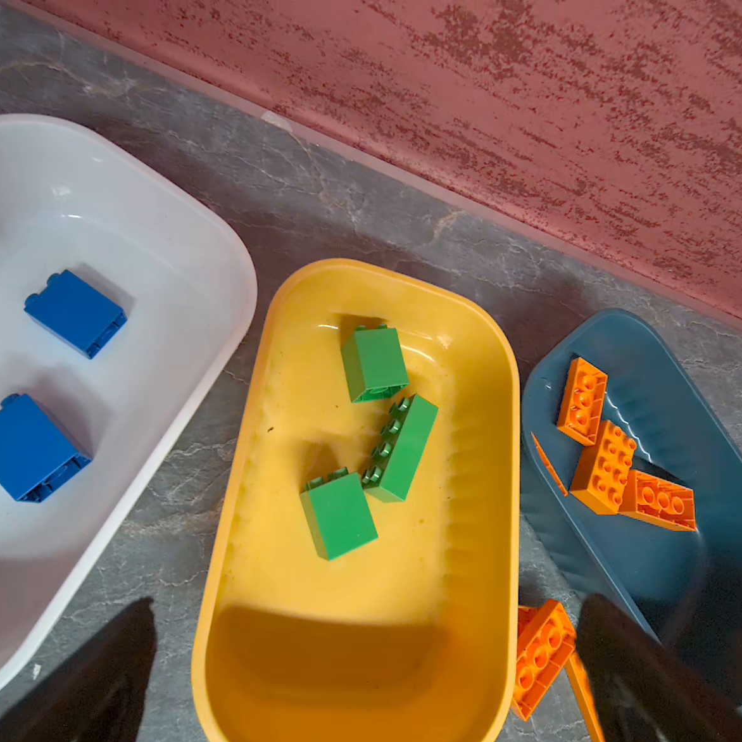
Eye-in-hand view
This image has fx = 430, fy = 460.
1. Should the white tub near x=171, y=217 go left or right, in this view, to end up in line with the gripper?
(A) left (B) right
(B)
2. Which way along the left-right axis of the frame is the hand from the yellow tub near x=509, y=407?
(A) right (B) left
(B)
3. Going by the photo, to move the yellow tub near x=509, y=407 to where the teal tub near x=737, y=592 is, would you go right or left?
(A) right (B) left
(A)
